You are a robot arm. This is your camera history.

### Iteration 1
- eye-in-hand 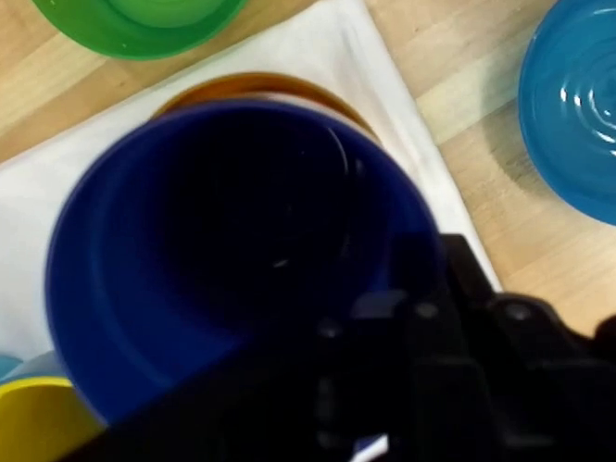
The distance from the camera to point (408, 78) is 346 millimetres.

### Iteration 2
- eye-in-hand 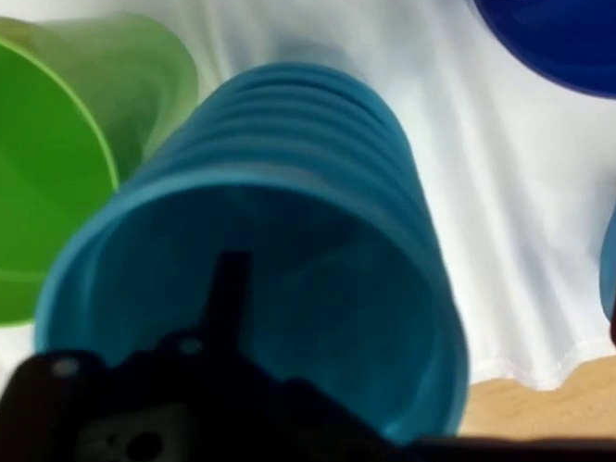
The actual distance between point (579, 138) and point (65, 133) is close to 234 millimetres.
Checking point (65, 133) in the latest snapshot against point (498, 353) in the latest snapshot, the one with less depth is point (65, 133) in the latest snapshot.
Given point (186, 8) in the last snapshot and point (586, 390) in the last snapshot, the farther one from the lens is point (586, 390) in the last snapshot.
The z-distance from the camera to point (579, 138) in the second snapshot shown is 323 millimetres.
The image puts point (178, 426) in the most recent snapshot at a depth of 112 millimetres.
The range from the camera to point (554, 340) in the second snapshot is 364 millimetres.
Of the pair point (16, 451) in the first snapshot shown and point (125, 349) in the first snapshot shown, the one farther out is point (16, 451) in the first snapshot shown.
